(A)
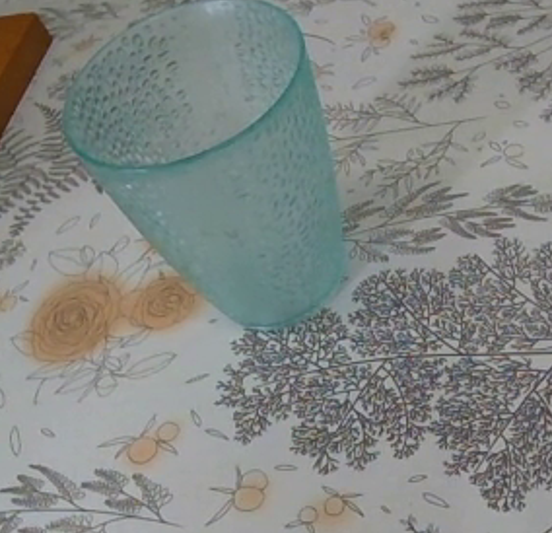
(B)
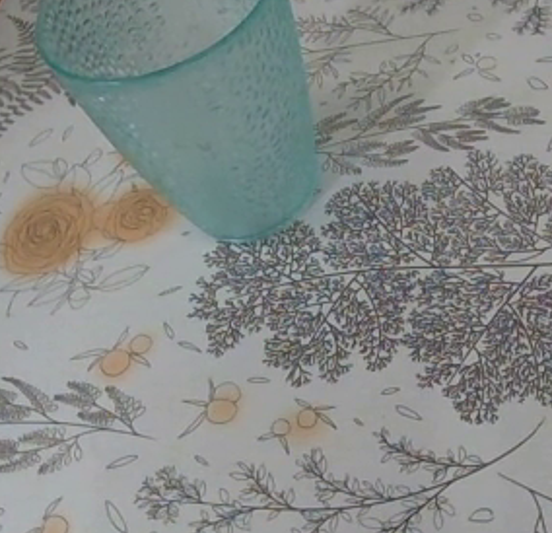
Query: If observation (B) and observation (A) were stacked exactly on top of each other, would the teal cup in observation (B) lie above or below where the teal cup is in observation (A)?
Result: Above
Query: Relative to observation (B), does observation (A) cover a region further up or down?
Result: Up
